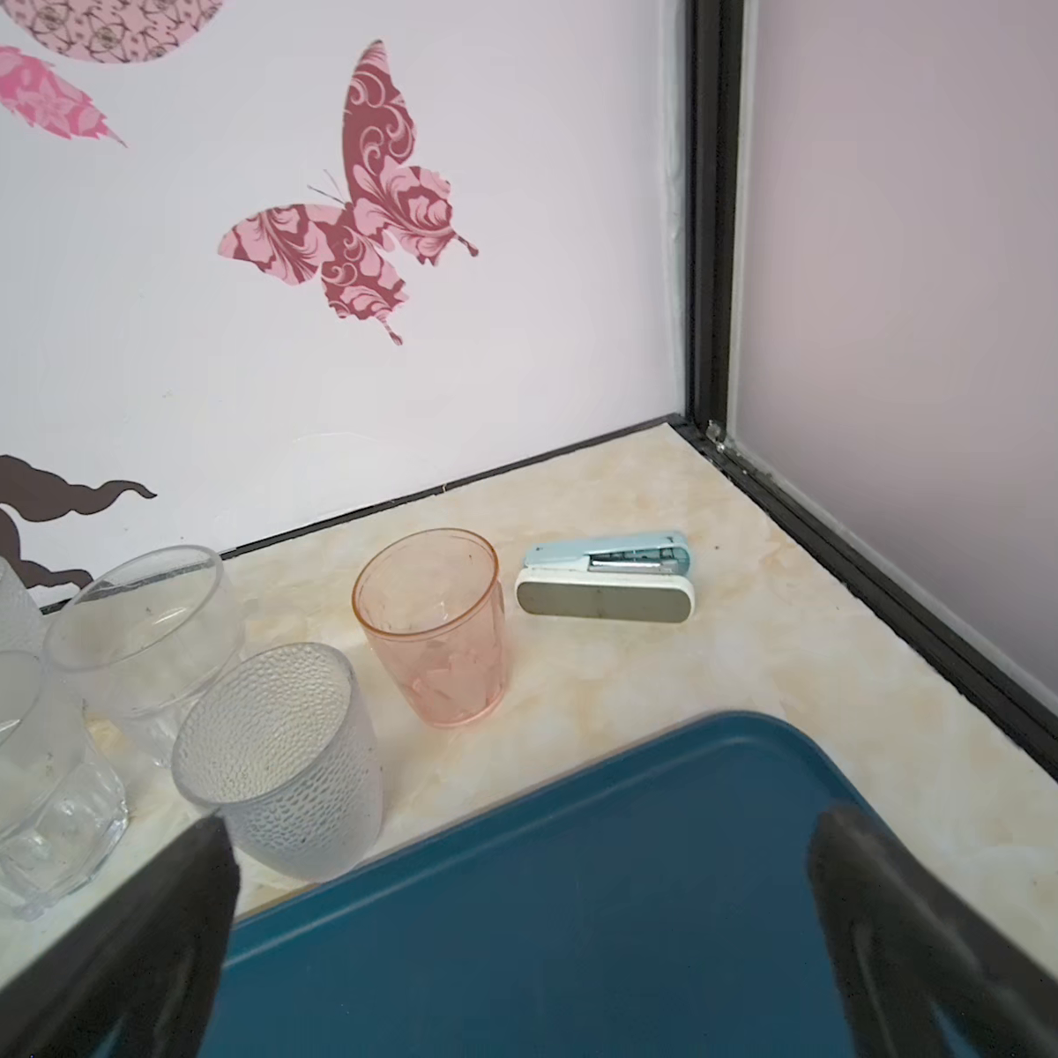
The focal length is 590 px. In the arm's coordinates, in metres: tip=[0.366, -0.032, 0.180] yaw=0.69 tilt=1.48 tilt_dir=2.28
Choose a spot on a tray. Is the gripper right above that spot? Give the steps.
Tray: pixel (571, 918)
Where the gripper would land: below the picture
Offset right in the picture ≈ -0.014 m
Offset up in the picture ≈ 0.068 m
Picture right, in the arm's axes = (cos(yaw), sin(yaw)) = (cos(0.69), sin(0.69)) = (0.771, 0.637)
Picture up, in the arm's axes = (-sin(yaw), cos(yaw)) = (-0.637, 0.771)
Move = offset right × picture right + offset up × picture up = -0.014 × (0.771, 0.637) + 0.068 × (-0.637, 0.771) = (-0.054, 0.044) m
Goal = tip + move = (0.366, -0.032) + (-0.054, 0.044) = (0.312, 0.012) m
Length of the move = √((-0.054)² + 0.044²) = 0.070 m
Lined up (within 0.02 m)? 0.070 ≥ 0.02, so no
